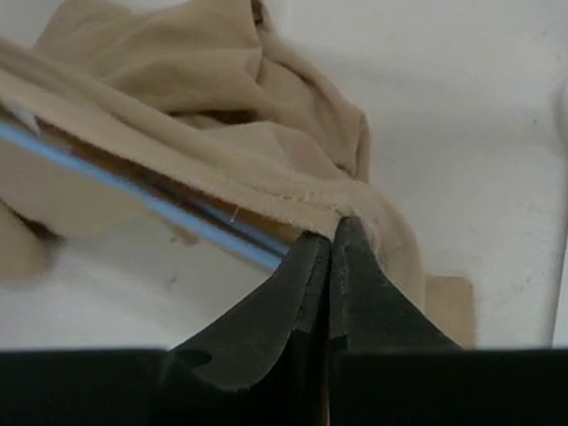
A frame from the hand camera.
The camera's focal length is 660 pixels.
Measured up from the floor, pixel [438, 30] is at 0 centimetres.
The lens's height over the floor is 38 centimetres.
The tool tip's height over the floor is 24 centimetres.
